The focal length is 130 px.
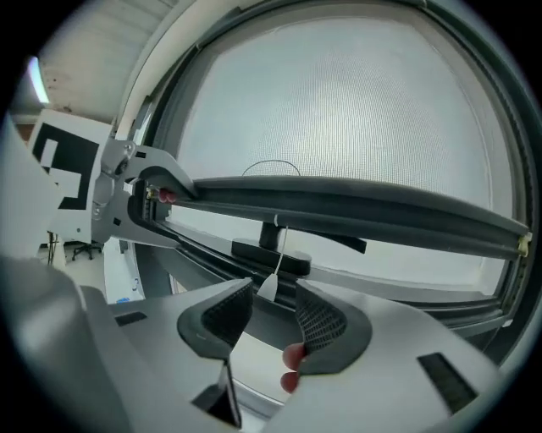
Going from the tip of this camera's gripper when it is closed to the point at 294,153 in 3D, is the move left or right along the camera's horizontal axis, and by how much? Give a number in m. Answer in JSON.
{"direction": "right", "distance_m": 0.039}

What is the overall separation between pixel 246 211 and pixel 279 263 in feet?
0.24

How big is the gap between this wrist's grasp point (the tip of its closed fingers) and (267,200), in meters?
0.07

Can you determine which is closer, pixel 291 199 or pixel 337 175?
pixel 291 199

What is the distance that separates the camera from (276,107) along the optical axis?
19.2 centimetres

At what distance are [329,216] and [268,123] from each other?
20.3cm

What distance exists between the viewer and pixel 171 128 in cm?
29.3

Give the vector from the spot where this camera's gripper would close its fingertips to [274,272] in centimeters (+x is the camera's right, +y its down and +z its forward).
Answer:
(0.8, 1.2, 3.5)

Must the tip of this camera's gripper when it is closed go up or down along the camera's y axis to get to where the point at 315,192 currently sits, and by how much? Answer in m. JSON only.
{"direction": "up", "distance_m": 0.075}

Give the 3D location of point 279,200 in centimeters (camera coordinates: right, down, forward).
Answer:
(0.5, -1.6, 11.8)

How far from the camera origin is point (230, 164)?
9.30 inches

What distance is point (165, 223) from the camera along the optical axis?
0.987ft

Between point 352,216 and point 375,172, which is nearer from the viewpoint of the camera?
point 352,216

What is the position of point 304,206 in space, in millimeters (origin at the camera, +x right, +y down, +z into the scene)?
(29, -10, 117)

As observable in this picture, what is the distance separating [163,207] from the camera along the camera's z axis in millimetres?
329

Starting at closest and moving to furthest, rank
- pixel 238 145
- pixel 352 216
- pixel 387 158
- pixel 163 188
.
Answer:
pixel 352 216
pixel 387 158
pixel 163 188
pixel 238 145

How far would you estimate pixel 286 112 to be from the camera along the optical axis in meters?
0.18

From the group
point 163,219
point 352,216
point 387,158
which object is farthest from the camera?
point 163,219

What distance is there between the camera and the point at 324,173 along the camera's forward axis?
165mm

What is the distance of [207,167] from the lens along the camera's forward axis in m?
0.27

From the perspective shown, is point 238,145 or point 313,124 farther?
point 238,145

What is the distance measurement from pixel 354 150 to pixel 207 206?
21.2cm

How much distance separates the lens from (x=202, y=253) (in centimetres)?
18.5

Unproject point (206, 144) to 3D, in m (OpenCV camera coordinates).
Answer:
(-0.170, -0.184, 0.274)

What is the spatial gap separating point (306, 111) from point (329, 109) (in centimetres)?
3.8

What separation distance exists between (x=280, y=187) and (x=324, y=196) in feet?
0.13

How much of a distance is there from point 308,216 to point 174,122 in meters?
0.50
